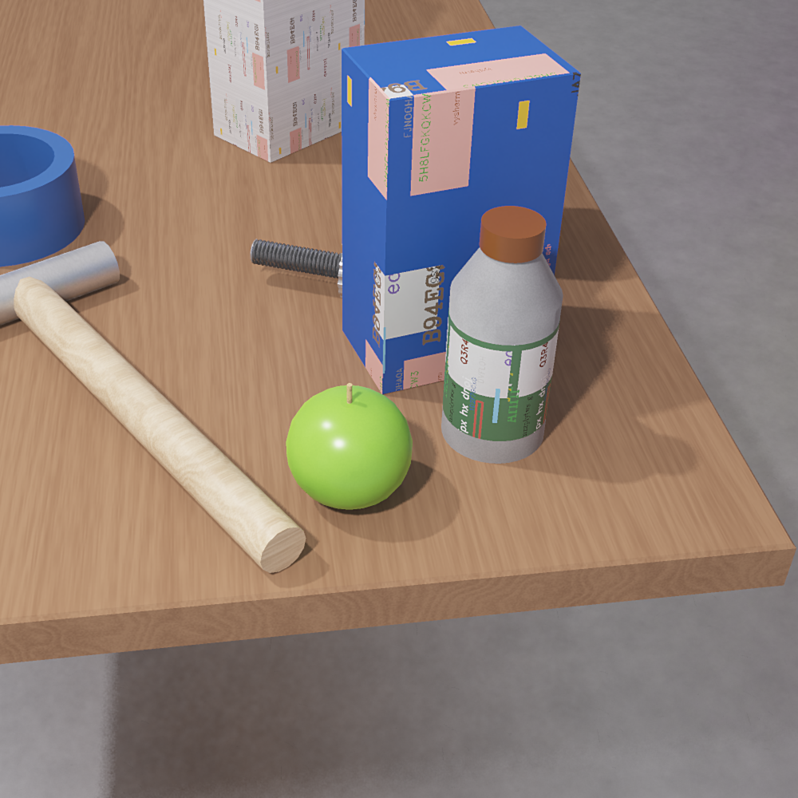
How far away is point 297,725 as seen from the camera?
124.2 cm

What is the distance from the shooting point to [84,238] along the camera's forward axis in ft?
2.46

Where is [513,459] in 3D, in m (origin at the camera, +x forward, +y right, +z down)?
(0.590, 0.059, 0.031)

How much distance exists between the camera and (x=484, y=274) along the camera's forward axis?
536mm

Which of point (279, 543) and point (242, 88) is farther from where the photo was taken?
point (242, 88)

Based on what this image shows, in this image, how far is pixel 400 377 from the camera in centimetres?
62.8

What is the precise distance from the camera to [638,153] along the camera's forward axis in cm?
233.1

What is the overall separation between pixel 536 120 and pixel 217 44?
0.34 meters

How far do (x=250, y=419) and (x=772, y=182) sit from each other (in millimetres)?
1877

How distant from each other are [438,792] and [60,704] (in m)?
0.42

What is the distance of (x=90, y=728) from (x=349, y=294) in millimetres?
775

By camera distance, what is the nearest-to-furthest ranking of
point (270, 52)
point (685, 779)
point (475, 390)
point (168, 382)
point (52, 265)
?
1. point (475, 390)
2. point (168, 382)
3. point (52, 265)
4. point (270, 52)
5. point (685, 779)

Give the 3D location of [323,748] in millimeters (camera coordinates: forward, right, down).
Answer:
(1221, -80, 370)

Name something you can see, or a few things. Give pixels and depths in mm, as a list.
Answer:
- box (439, 178): 560 mm
- bottle (501, 341): 542 mm

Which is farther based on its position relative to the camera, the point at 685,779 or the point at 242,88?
the point at 685,779

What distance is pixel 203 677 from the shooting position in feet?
4.23

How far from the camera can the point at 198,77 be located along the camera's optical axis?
955mm

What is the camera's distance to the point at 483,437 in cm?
58.0
